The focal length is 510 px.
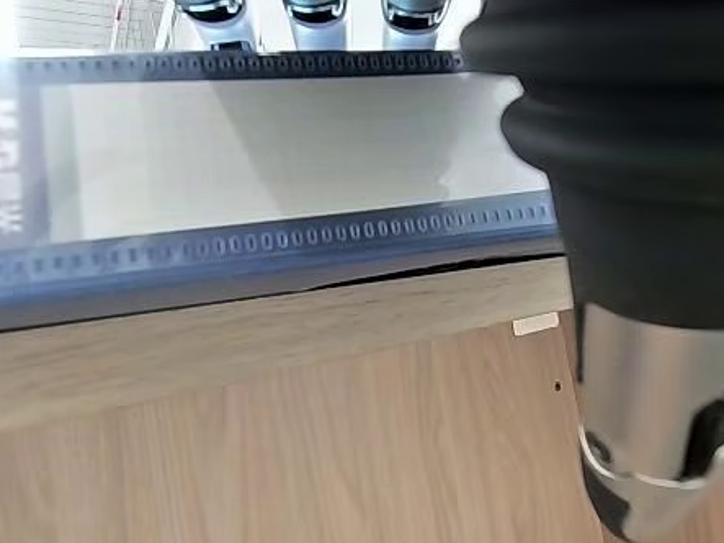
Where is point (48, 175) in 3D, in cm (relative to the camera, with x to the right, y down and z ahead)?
(-4.2, -1.3, 6.9)

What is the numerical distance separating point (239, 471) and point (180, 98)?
0.401m

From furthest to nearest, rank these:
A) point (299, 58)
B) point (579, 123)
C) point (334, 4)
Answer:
point (334, 4) → point (299, 58) → point (579, 123)

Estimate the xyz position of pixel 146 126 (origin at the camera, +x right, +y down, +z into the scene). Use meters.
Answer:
(-0.031, -0.021, 0.074)

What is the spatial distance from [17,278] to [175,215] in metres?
0.021

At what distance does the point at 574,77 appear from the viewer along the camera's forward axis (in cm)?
5.7

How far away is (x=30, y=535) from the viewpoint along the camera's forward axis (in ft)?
1.168

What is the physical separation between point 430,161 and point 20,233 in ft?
0.195

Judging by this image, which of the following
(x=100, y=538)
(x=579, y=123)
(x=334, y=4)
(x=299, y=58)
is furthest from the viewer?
(x=100, y=538)

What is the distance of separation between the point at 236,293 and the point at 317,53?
0.041 m

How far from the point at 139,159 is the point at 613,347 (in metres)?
0.074

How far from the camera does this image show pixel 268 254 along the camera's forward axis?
0.247 ft

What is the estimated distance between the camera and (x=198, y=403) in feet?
1.347

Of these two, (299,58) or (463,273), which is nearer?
(299,58)

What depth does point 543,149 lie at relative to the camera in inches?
2.60

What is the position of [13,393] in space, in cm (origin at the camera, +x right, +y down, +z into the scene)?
(-5.6, 2.0, 8.3)

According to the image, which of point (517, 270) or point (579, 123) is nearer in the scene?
point (579, 123)

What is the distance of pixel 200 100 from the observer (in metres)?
0.077

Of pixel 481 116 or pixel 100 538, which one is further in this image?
pixel 100 538

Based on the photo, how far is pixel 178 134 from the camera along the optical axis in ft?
0.246

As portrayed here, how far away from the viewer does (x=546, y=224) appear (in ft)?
0.297

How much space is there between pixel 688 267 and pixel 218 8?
101 millimetres

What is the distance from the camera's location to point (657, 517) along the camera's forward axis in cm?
8.7
